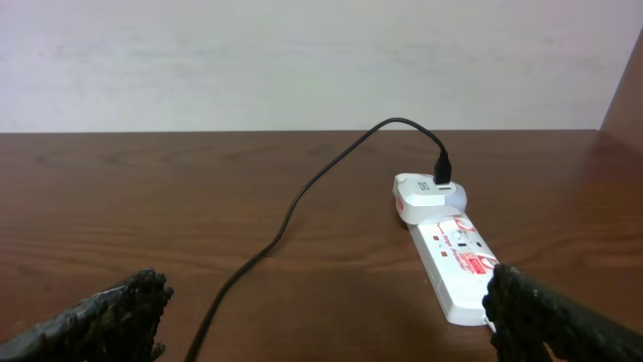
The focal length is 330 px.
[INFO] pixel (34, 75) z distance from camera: 550 millimeters
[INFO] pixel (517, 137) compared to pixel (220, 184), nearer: Pixel (220, 184)
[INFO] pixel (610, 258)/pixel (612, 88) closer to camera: Pixel (610, 258)
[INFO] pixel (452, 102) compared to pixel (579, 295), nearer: Pixel (579, 295)
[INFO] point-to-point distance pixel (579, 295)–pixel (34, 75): 815 millimeters
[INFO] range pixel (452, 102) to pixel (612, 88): 299 millimeters
